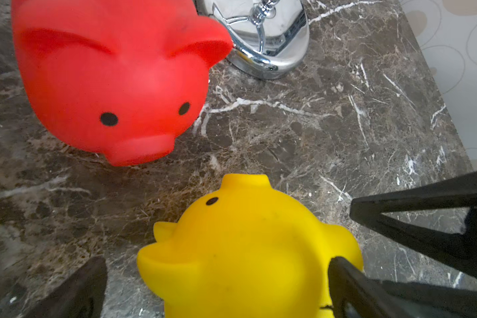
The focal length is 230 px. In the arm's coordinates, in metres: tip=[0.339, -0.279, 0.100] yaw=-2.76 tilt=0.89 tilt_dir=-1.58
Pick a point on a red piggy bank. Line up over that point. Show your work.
Red piggy bank: at (119, 50)
Spot straight below the gripper: (213, 269)
Error right in the image ≈ -0.048 m
Error up in the image ≈ 0.079 m
Image right, in the arm's axes = (cos(yaw), sin(yaw)) = (cos(-2.76), sin(-2.76)) = (-0.928, -0.372)
Image up, in the arm's axes = (-sin(yaw), cos(yaw)) = (0.372, -0.928)
Move = error right × image right + error up × image up = -0.048 × (-0.928, -0.372) + 0.079 × (0.372, -0.928) = (0.074, -0.055) m
Goal = tip + move = (0.339, -0.279) + (0.074, -0.055) = (0.413, -0.334) m
Distance to move = √(0.074² + (-0.055)²) = 0.092 m
Lined up before moving (within 0.02 m)? 0.092 ≥ 0.02, so no
